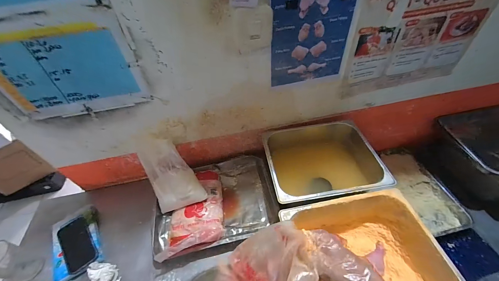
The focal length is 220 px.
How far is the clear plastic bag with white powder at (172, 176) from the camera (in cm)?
66.4
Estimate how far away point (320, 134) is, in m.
0.631
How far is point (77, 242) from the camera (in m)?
0.616
